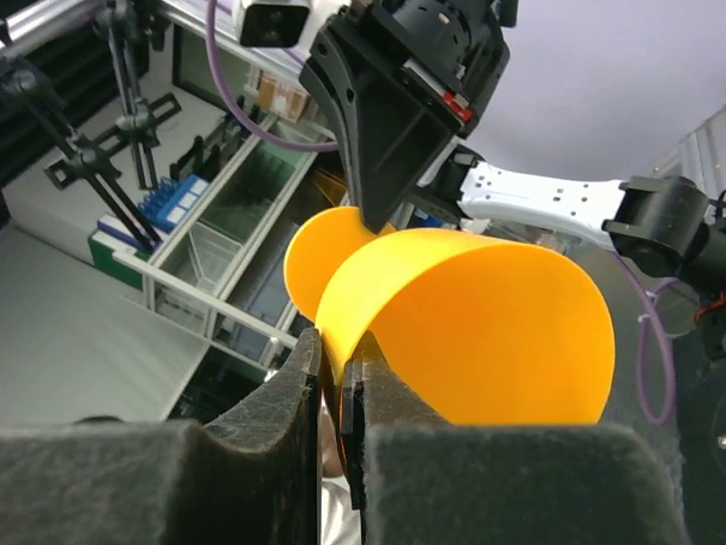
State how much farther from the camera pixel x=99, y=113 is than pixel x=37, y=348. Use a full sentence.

Along the depth axis, pixel x=99, y=113 lies beyond pixel x=37, y=348 by 0.46 metres.

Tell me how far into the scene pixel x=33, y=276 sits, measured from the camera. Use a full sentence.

The photo places pixel x=33, y=276 at a depth of 2.39 metres.

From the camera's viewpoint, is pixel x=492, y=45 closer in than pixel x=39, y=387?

Yes

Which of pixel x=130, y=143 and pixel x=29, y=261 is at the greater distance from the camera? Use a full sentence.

Ranking pixel x=130, y=143 and pixel x=29, y=261 by depth, the farther comes out as pixel x=29, y=261.

